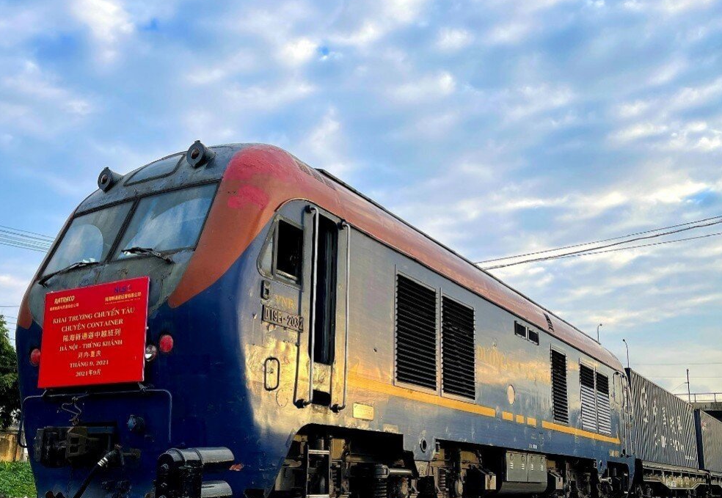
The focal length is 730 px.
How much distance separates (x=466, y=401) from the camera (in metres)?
9.37

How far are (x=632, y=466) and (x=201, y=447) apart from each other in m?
14.6

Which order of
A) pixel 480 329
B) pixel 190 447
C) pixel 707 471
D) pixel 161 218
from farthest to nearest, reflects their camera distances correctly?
pixel 707 471, pixel 480 329, pixel 161 218, pixel 190 447

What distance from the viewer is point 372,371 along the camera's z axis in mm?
7392

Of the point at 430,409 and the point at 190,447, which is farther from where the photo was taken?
the point at 430,409

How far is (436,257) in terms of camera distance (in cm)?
952

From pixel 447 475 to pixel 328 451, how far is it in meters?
3.15

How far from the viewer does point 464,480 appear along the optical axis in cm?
993

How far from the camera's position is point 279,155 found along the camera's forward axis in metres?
7.07

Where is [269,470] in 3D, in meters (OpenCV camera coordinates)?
(-0.75, 1.82, 5.93)

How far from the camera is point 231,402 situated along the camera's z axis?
18.8ft

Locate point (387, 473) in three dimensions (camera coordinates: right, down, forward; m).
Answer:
(0.27, 2.34, 7.51)

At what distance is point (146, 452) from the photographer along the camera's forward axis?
18.9ft

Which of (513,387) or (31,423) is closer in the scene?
(31,423)

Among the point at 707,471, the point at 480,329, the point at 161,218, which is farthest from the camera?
the point at 707,471

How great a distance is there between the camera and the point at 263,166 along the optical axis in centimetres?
670

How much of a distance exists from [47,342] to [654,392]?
1942cm

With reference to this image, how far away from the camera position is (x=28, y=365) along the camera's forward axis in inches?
268

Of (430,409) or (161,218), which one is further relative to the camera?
(430,409)

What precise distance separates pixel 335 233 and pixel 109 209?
7.53ft

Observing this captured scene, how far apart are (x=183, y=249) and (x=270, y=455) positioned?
187cm

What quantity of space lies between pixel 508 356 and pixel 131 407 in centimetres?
654

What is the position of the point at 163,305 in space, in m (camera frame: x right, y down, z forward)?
(-1.62, 0.47, 6.00)
